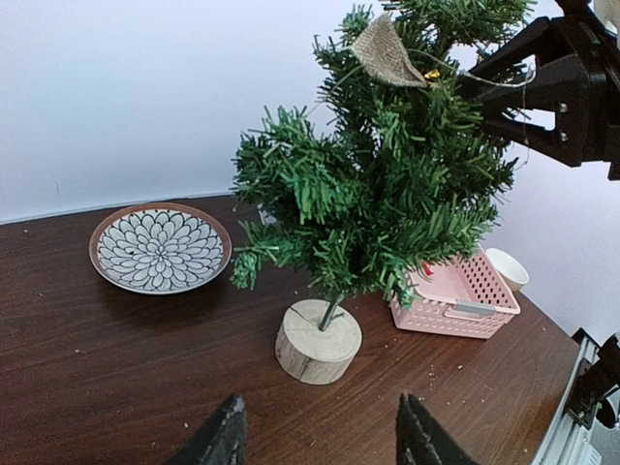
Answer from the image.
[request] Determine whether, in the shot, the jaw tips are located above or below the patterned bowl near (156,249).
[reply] below
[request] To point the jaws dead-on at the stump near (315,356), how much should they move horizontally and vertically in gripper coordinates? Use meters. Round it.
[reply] left: 0.01 m, down: 0.16 m
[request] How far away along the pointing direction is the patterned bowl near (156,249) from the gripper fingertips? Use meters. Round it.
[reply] 0.33 m
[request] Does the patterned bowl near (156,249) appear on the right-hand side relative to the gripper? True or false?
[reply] false
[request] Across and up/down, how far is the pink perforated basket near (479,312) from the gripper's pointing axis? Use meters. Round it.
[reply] right: 0.23 m, down: 0.19 m
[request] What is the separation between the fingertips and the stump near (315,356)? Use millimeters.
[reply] 246 mm
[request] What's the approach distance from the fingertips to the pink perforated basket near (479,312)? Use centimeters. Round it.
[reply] 30 cm
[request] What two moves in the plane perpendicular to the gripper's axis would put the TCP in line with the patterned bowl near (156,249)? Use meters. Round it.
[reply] left: 0.24 m, down: 0.10 m
